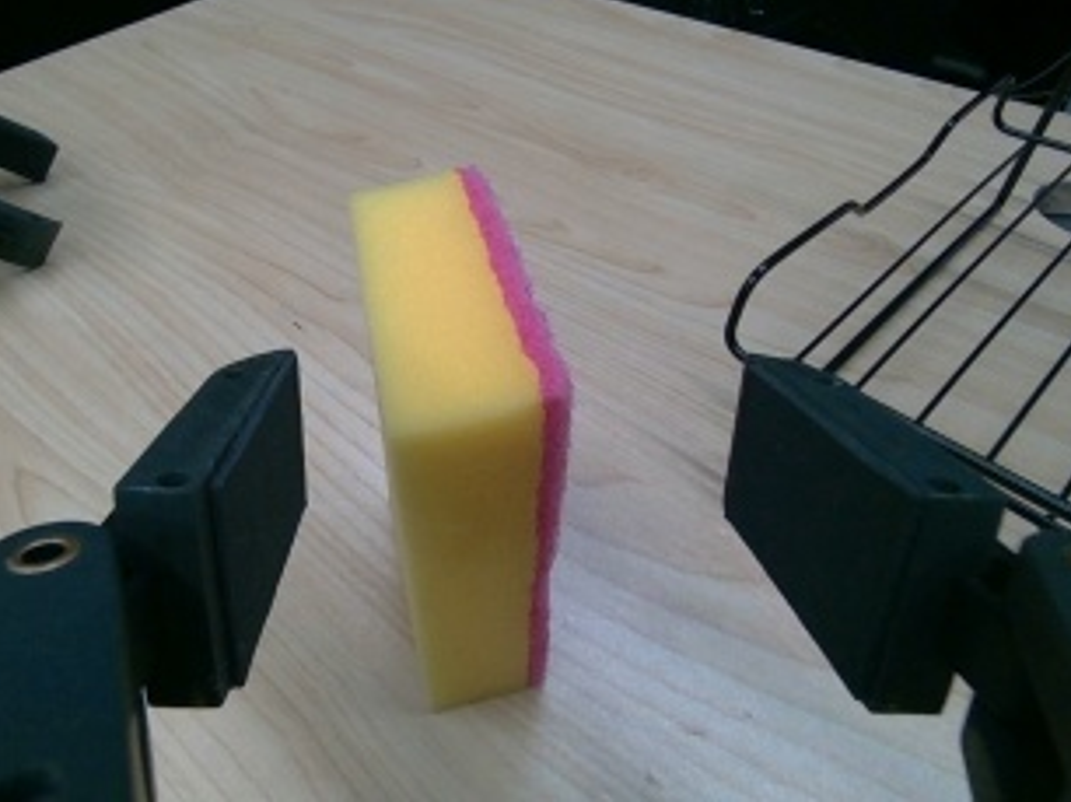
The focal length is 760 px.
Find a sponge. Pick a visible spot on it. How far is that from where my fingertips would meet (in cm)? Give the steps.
Where the fingertips would meet: pixel (513, 425), depth ≈ 11.2 cm
Sponge: pixel (467, 362), depth ≈ 12.1 cm
Forward = object depth - fingertip depth = 12.1 - 11.2 = 0.9 cm
Right of the fingertips ≈ -0.7 cm
Down from the fingertips ≈ -0.9 cm
Total distance = √(forward² + right² + down²) = √(0.9² + (-0.7)² + (-0.9)²) = 1.5 cm
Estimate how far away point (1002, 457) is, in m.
0.238
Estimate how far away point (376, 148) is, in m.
0.388
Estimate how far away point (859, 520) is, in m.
0.076
